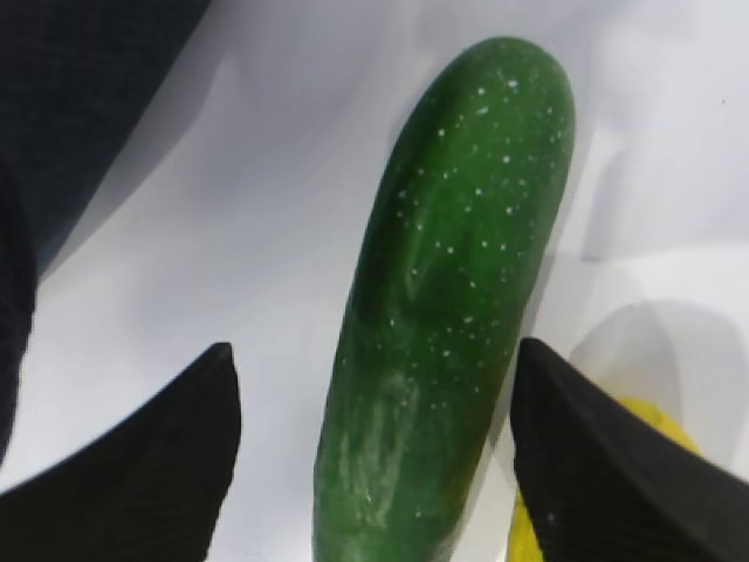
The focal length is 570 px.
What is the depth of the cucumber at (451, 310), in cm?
14.0
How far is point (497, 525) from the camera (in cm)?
17.1
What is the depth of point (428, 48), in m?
0.15
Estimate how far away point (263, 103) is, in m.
0.17
